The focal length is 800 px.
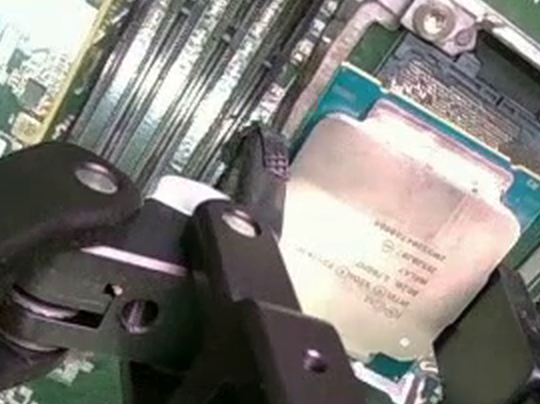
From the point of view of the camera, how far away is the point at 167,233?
117mm

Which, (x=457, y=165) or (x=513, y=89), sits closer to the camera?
(x=457, y=165)

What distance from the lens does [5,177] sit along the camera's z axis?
0.334ft

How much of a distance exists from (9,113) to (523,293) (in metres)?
0.124

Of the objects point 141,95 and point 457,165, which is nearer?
point 457,165

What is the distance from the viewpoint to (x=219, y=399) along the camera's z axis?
0.090 metres

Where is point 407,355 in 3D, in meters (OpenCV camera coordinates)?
(0.028, 0.032, 0.161)

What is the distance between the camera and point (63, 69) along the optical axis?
187mm

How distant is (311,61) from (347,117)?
4.2 centimetres

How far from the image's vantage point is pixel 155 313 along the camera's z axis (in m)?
0.111

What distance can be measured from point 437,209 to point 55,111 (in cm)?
9.4

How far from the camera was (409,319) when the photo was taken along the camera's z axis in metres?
0.156

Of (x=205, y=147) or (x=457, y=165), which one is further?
(x=205, y=147)

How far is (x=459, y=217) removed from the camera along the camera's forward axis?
14.5 centimetres

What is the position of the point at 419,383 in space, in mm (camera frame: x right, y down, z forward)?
(40, 48, 205)

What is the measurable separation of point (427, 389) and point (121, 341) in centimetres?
12.8

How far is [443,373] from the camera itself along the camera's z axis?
15.3 cm

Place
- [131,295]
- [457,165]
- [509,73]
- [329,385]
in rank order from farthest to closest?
[509,73], [457,165], [131,295], [329,385]

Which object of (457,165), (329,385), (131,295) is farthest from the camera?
(457,165)

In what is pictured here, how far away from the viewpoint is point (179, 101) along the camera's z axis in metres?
0.185

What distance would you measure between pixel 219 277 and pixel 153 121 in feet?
0.300

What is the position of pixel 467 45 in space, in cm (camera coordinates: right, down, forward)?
(4.2, -3.3, 17.3)
